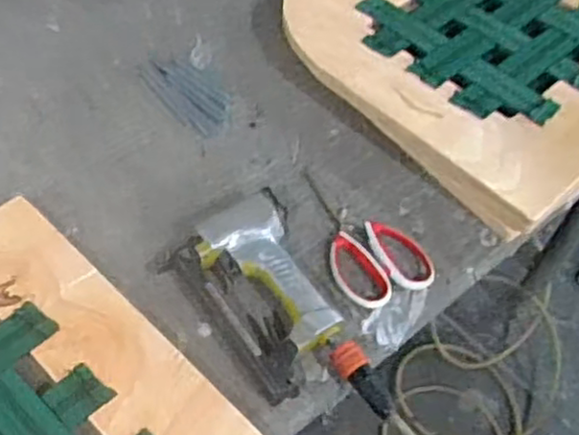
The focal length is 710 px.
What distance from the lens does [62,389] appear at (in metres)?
0.599

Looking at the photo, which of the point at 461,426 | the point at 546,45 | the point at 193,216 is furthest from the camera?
the point at 461,426

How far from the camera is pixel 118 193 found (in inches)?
29.70

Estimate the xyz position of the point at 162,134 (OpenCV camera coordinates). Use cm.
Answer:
(-14.8, -9.4, 82.0)

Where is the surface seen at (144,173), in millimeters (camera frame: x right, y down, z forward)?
(-161, -48, 778)

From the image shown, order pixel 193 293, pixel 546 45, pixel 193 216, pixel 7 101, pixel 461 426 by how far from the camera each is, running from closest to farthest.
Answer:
pixel 193 293
pixel 193 216
pixel 7 101
pixel 546 45
pixel 461 426

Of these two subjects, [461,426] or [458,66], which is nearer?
[458,66]

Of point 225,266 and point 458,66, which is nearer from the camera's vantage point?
point 225,266

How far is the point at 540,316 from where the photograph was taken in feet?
4.244

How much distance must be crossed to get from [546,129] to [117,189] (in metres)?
0.476

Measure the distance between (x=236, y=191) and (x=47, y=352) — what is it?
10.90 inches

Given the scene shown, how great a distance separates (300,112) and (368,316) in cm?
28.8

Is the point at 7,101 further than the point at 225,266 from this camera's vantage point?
Yes

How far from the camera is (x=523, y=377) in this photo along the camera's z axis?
1258mm

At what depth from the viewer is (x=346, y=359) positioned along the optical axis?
0.637m

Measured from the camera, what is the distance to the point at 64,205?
740 millimetres

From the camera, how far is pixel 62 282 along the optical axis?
667mm

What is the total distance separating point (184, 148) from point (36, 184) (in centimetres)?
17.0

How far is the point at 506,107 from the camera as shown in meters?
0.818

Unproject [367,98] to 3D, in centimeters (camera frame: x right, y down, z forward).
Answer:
(8.7, -13.4, 82.9)

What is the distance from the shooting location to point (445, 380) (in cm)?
122.9

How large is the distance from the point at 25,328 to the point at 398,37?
0.557 metres

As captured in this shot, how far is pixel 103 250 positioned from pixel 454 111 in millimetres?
418
